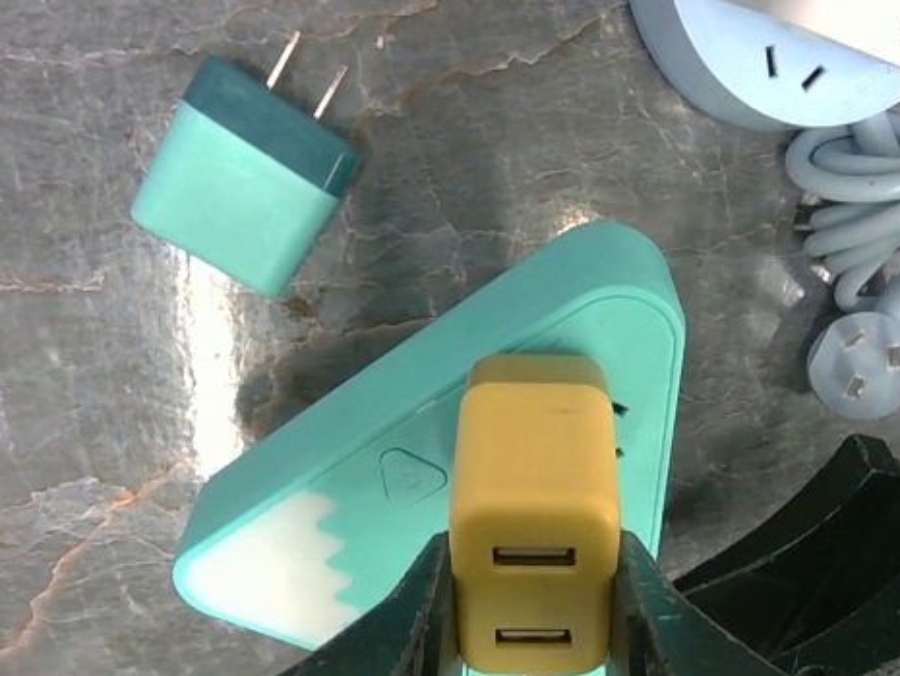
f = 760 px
Is the measured width of the yellow USB plug below 5 cm? -> yep
Image-space vertical direction needed to move the teal power strip onto the round blue socket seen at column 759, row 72: up or down? -> up
Moving the yellow USB plug so it sits at the round blue socket: farther from the camera, or closer to the camera? -> farther
Compared with the yellow USB plug, which side is the round blue socket on in the image, left or right? -> right
The round blue socket is the target. Which way does the teal power strip have to move in the image to reach it, right or left? -> right
Is the teal charger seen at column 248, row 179 found to the left or right of the round blue socket in this wrist-cam image? -> left
